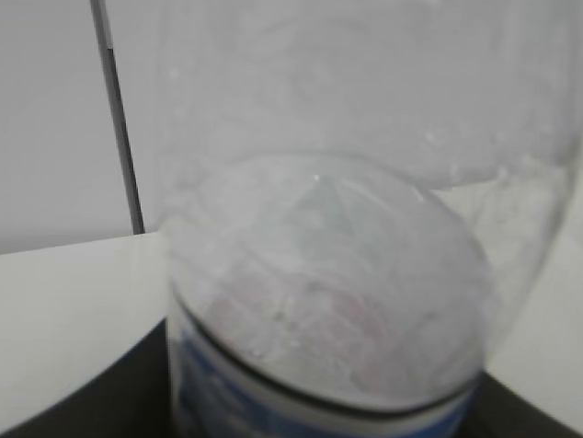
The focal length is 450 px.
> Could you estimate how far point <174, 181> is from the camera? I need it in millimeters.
Roughly 335mm.
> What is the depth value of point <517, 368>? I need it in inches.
Roughly 10.4in.
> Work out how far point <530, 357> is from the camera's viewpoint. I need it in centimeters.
Roughly 27.1cm.
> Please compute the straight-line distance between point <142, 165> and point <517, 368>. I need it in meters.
Roughly 0.279m.
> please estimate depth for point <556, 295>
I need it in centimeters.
Roughly 31.6cm.
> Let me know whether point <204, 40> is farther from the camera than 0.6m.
Nope.
